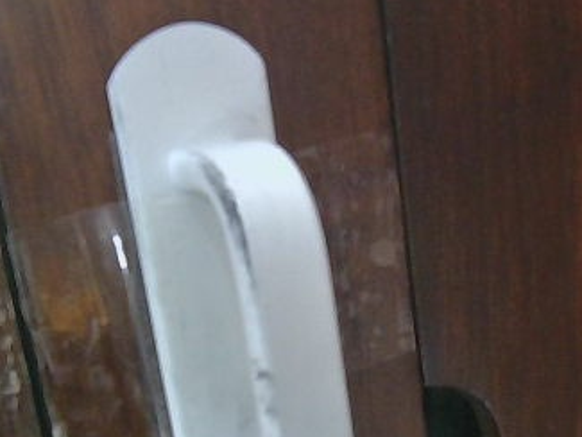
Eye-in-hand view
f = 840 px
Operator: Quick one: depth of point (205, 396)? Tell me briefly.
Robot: I'd say 15.6 centimeters.
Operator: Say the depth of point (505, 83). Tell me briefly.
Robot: Approximately 18.7 centimeters.
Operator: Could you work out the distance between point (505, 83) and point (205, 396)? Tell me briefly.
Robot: approx 9.4 centimeters
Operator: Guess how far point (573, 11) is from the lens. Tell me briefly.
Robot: Close to 19.2 centimeters.
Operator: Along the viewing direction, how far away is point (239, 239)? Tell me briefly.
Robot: About 13.3 centimeters.
